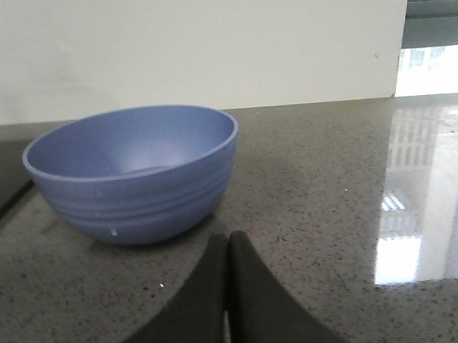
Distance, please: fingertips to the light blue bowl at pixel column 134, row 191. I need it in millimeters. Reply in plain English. About 96 mm from the light blue bowl at pixel column 134, row 191.
